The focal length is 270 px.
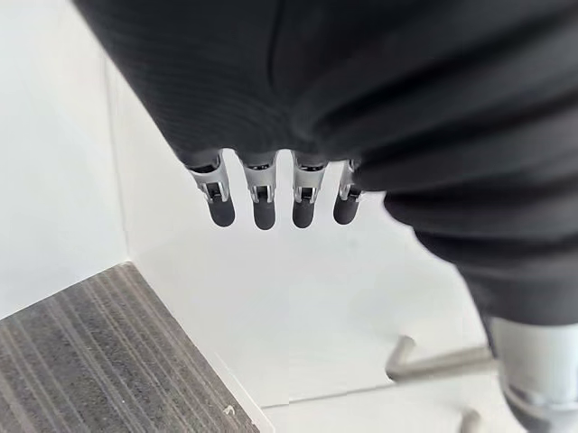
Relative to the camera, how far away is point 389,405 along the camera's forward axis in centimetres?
22.7

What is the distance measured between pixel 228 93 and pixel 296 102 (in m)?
0.017

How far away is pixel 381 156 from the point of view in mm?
66

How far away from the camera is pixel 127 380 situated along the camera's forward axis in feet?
1.576

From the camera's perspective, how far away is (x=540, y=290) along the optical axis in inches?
2.42

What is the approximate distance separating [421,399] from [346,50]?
0.227m

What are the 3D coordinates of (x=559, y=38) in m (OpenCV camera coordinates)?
(0.036, -0.025, 0.036)

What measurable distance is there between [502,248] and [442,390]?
15.9 cm

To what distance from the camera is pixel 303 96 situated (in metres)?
0.062

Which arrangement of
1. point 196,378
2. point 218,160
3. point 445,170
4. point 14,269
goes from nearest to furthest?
1. point 445,170
2. point 218,160
3. point 14,269
4. point 196,378

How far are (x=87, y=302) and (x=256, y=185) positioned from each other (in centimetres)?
56.2

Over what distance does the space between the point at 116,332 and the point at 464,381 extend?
56.9 cm

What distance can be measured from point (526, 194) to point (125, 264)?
2.212 ft

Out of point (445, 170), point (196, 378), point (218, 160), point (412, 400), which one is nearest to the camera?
point (445, 170)

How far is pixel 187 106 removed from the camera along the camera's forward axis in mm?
72

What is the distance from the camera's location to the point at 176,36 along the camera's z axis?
0.054m

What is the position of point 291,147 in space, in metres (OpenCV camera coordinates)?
(-0.001, -0.023, 0.083)

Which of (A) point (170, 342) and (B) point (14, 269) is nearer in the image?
(B) point (14, 269)

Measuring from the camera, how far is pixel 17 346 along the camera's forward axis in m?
0.447

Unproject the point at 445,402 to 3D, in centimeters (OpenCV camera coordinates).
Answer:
(9.8, 11.8, 17.9)

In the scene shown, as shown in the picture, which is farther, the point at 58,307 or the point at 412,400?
the point at 58,307

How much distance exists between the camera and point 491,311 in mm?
72

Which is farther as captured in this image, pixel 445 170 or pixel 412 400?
pixel 412 400
